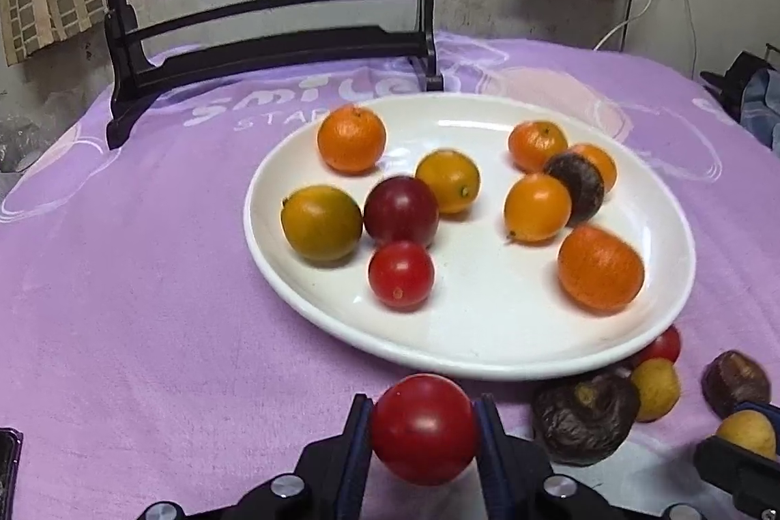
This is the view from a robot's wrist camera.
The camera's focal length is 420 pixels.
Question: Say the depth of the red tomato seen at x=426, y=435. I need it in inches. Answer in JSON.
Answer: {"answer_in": 4.1}

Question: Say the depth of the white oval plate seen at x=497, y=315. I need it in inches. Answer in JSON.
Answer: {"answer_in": 7.7}

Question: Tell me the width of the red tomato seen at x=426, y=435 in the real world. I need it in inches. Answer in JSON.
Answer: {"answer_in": 1.2}

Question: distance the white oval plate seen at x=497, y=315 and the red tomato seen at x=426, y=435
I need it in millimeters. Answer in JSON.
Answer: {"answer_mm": 103}

